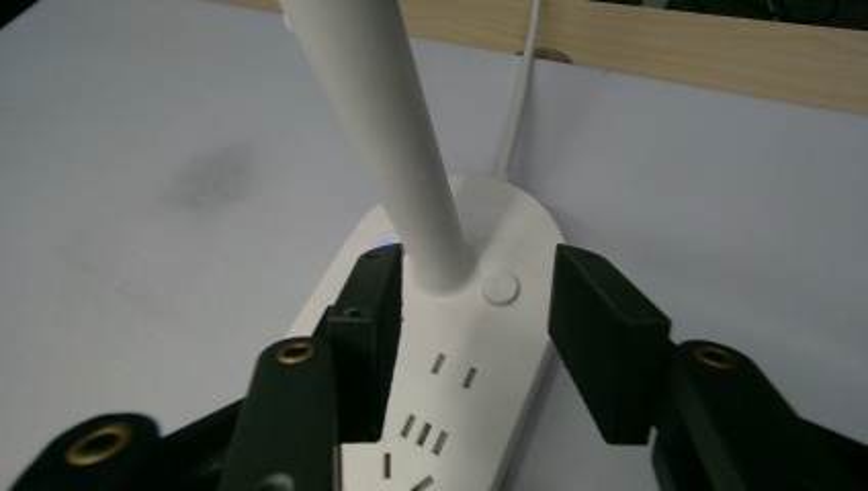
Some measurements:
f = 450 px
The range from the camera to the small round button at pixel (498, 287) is 172 mm.
